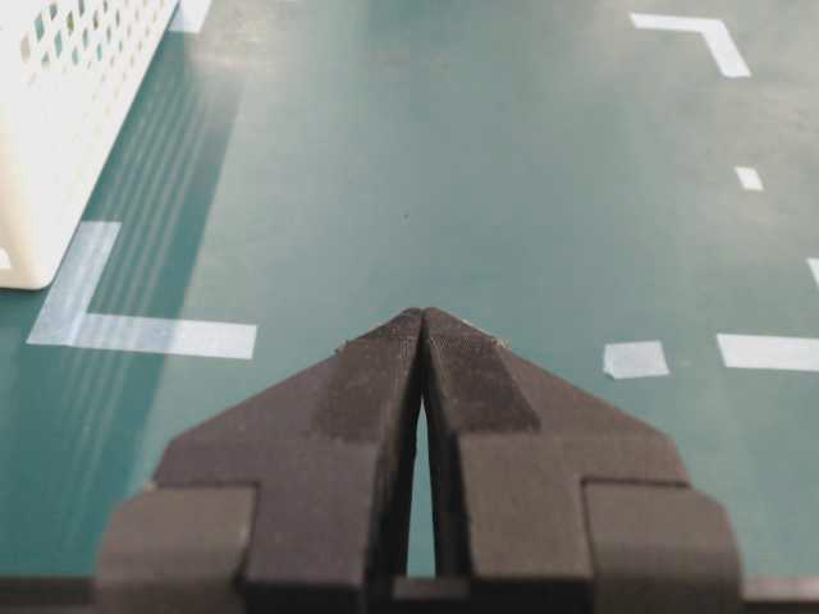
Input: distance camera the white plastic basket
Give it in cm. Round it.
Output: roughly 33 cm
